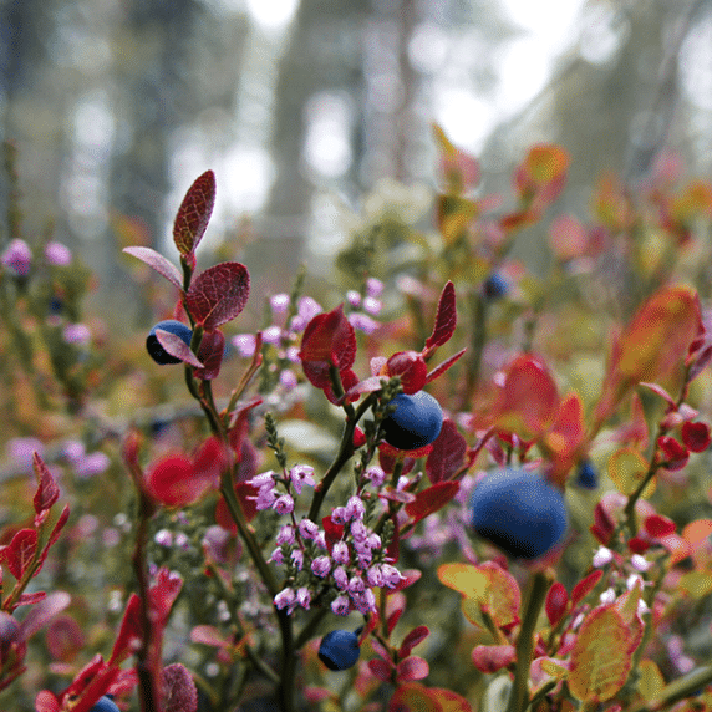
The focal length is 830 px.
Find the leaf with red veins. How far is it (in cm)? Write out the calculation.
Location: (194, 214)
Endpoints: (181, 255), (209, 171)
Span in the image = sqrt((209 - 181)**2 + (255 - 171)**2) = 89 px
True span ~ 1.4 cm
Distance = focal length * true span / span in the image = 830 * 1.4 / 89 = 13.1 cm
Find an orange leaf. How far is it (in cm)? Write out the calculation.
Location: (600, 656)
Endpoints: (590, 701), (611, 608)
Span in the image = sqrt((611 - 590)**2 + (701 - 608)**2) = 95 px
True span ~ 1.4 cm
Distance = focal length * true span / span in the image = 830 * 1.4 / 95 = 12.2 cm
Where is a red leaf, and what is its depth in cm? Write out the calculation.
Location: (329, 351)
Endpoints: (329, 400), (332, 309)
Span in the image = sqrt((332 - 329)**2 + (400 - 309)**2) = 91 px
True span ~ 1.4 cm
Distance = focal length * true span / span in the image = 830 * 1.4 / 91 = 12.8 cm
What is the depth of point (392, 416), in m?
0.135
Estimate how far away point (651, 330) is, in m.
0.100
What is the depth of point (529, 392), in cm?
10.0
